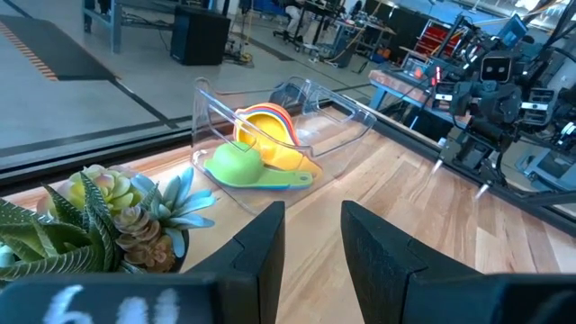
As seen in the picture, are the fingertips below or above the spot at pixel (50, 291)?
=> Above.
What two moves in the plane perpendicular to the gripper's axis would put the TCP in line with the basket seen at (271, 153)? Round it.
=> Left: 3 cm and down: 6 cm.
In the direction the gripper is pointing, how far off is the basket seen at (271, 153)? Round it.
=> Around 26 cm.
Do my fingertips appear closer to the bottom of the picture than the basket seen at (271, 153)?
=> Yes.
